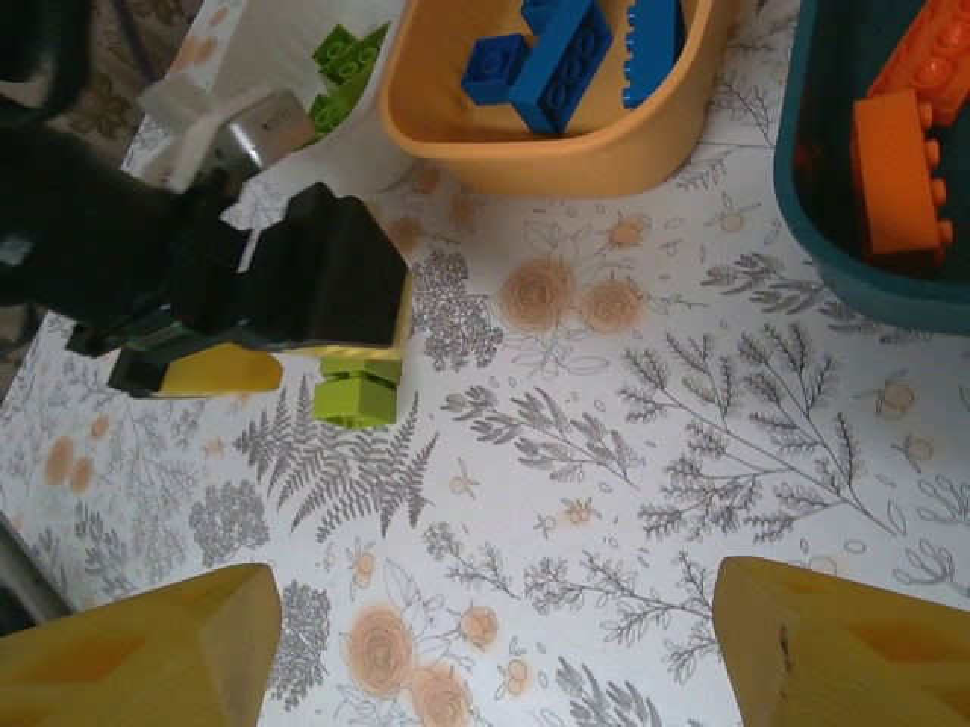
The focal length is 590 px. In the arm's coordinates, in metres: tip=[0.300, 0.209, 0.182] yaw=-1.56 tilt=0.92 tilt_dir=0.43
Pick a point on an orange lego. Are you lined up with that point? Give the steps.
Orange lego: at (894, 159)
Spot straight below the gripper: (698, 587)
Offset right in the image ~ 0.095 m
Offset up in the image ~ 0.139 m
Image right, in the arm's axes = (cos(yaw), sin(yaw)) = (cos(-1.56), sin(-1.56)) = (0.011, -1.000)
Image up, in the arm's axes = (-sin(yaw), cos(yaw)) = (1.000, 0.011)
Move = offset right * image right + offset up * image up = 0.095 * (0.011, -1.000) + 0.139 * (1.000, 0.011) = (0.140, -0.093) m
Goal = tip + move = (0.300, 0.209) + (0.140, -0.093) = (0.440, 0.116) m
Distance to move = sqrt(0.140**2 + (-0.093)**2) = 0.168 m
Lined up (within 0.02 m)? 0.168 >= 0.02, so no
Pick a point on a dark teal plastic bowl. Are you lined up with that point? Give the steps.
Dark teal plastic bowl: at (846, 38)
Spot straight below the gripper: (698, 587)
Offset right in the image ~ 0.095 m
Offset up in the image ~ 0.211 m
Image right, in the arm's axes = (cos(yaw), sin(yaw)) = (cos(-1.56), sin(-1.56)) = (0.011, -1.000)
Image up, in the arm's axes = (-sin(yaw), cos(yaw)) = (1.000, 0.011)
Move = offset right * image right + offset up * image up = 0.095 * (0.011, -1.000) + 0.211 * (1.000, 0.011) = (0.212, -0.093) m
Goal = tip + move = (0.300, 0.209) + (0.212, -0.093) = (0.512, 0.116) m
Distance to move = sqrt(0.212**2 + (-0.093)**2) = 0.232 m
Lined up (within 0.02 m)? 0.232 >= 0.02, so no
